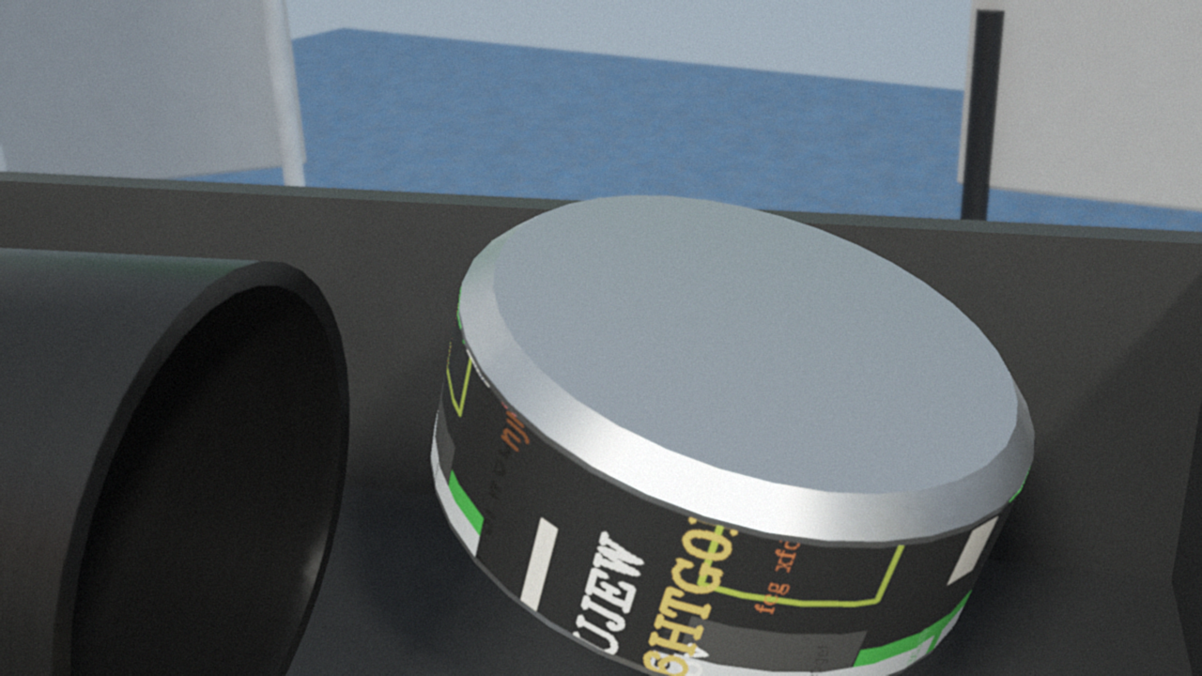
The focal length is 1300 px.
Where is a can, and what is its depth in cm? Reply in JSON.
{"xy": [723, 440], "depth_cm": 15.9}
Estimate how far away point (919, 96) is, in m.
4.489
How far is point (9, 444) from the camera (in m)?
0.132
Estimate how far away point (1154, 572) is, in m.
0.264
